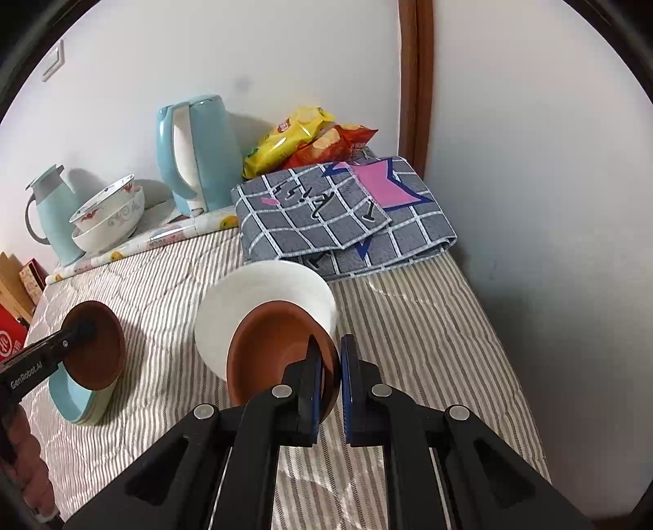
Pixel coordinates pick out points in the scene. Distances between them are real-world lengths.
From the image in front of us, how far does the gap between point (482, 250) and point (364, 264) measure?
0.850 feet

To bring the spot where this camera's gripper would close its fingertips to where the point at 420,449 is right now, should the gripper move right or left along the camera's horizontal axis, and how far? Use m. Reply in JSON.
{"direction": "right", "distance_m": 0.022}

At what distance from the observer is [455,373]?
210 millimetres

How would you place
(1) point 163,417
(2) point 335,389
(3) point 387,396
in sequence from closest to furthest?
(3) point 387,396 < (2) point 335,389 < (1) point 163,417

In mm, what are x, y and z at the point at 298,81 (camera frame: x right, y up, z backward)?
(-64, 388, -382)

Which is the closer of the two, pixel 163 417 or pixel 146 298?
pixel 163 417

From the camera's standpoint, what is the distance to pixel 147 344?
0.239m

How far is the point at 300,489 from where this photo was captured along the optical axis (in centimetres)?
14.9

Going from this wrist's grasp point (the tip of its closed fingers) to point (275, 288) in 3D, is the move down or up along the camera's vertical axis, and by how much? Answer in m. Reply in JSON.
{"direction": "up", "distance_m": 0.026}

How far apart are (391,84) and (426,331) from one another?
504 mm

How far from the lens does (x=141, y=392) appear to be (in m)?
0.199

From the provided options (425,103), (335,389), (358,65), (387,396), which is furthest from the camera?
(425,103)

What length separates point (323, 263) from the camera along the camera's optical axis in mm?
295

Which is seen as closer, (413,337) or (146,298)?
(413,337)

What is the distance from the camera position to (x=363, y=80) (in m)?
0.402

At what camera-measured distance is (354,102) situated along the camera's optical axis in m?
0.436

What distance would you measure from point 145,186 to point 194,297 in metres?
0.389

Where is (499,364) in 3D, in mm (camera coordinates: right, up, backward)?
(176, -90, -209)

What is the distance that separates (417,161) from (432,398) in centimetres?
51.5

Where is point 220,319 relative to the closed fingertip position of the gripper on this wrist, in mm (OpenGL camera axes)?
(-103, -2, -84)

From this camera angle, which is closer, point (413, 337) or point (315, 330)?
point (315, 330)

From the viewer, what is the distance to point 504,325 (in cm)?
36.3

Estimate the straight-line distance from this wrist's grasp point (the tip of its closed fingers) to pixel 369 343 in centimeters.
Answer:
11.7

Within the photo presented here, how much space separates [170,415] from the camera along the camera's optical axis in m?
0.186

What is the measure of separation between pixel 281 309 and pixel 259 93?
0.475m

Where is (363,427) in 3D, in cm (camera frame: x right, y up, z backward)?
(1.0, -4.6, -6.7)

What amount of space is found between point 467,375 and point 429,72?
1.740 ft
